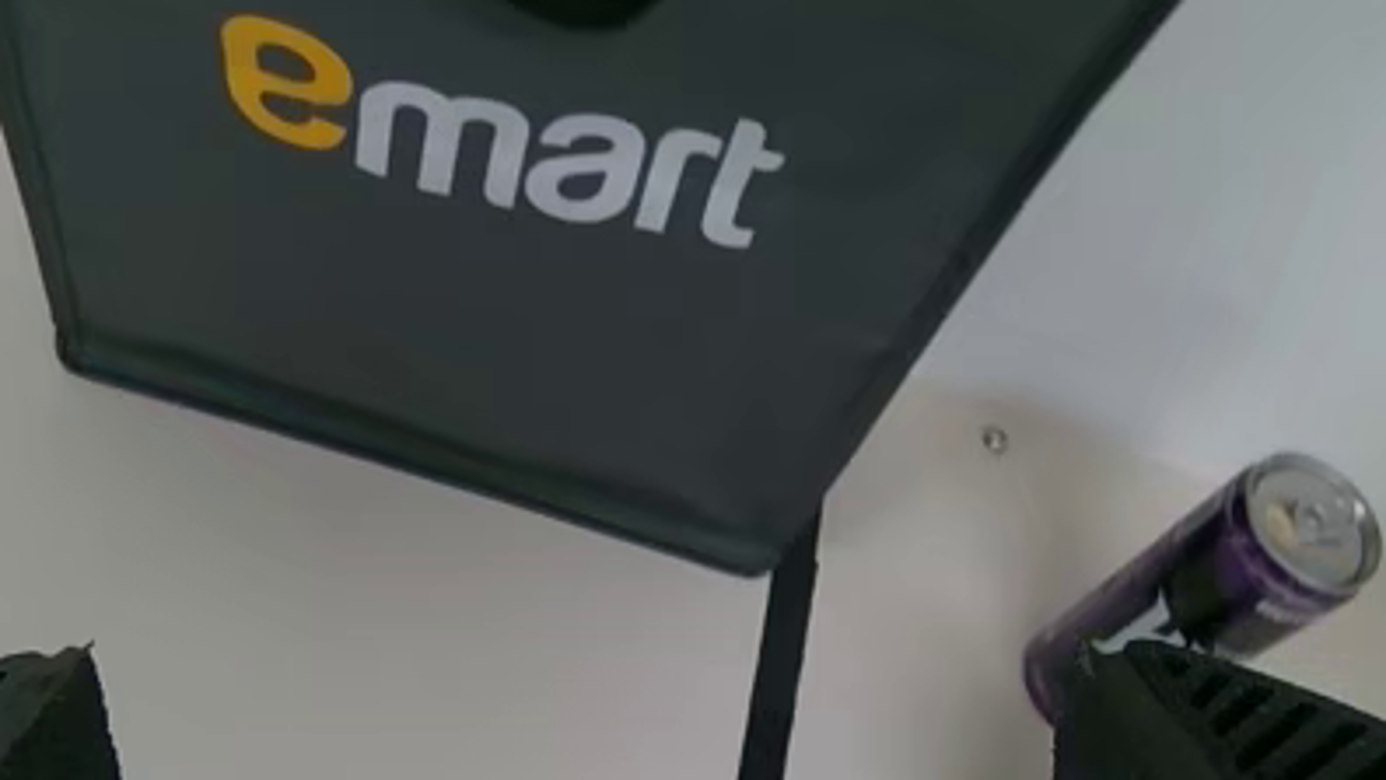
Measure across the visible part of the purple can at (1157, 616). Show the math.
Physical size ≈ 15.3 cm
Endpoints: (1031, 690), (1364, 496)
Size in pixels = √((1364 - 1031)² + (690 - 496)²) = 385 px
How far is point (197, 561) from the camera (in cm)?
50.5
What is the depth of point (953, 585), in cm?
60.2
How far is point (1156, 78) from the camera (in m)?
0.488
